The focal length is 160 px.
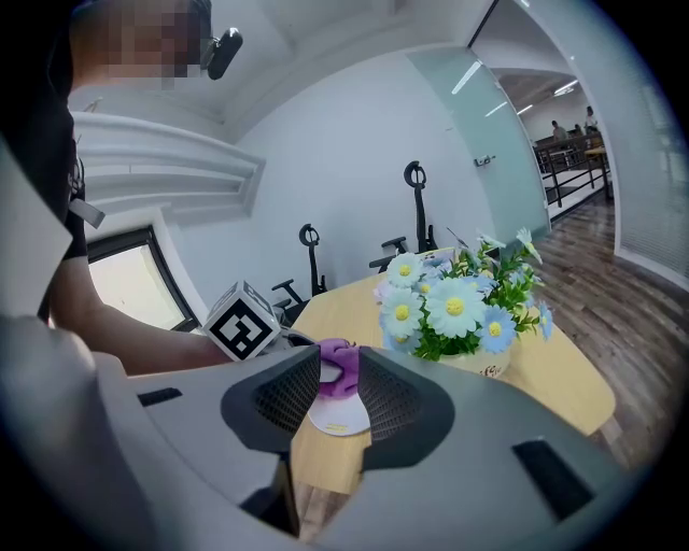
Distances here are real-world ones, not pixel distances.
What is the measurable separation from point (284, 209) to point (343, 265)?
0.898 m

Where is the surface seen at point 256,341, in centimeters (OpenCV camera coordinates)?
(-9.3, 7.7, 15.6)

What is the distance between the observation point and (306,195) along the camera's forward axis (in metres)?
1.572

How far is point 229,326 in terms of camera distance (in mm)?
147

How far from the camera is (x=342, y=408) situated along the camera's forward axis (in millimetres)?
203

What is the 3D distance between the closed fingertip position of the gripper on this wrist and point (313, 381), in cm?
2.6

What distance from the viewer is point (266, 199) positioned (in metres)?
1.673

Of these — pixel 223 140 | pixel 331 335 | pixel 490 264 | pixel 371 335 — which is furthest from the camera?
pixel 223 140

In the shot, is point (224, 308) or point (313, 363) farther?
point (224, 308)

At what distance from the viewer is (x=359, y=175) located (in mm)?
1414

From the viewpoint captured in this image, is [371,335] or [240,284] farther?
[371,335]

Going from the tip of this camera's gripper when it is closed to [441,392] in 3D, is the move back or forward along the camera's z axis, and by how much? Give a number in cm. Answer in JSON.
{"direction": "back", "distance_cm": 5.5}

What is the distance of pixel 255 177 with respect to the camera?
1606 millimetres

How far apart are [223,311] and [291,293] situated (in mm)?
1588

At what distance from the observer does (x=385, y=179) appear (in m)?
1.377

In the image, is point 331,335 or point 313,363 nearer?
point 313,363

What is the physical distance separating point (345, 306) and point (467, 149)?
1820 millimetres

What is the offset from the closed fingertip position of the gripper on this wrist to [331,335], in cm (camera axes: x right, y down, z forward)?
(-2.3, 11.3, 29.4)

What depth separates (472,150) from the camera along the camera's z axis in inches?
42.72

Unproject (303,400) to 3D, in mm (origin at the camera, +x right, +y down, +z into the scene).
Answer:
(-23, 76, 79)

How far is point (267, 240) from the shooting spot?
184.4 centimetres

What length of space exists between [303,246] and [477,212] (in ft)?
6.083

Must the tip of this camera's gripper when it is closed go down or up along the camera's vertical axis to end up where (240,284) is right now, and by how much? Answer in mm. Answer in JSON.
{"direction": "up", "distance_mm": 36}

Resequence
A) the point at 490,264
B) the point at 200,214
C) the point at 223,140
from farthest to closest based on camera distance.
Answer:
the point at 223,140 > the point at 200,214 > the point at 490,264

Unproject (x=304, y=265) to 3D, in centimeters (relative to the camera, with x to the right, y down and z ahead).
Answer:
(-44.5, -6.3, 185.1)

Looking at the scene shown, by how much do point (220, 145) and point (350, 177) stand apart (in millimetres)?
1182

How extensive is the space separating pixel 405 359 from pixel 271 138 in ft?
7.158
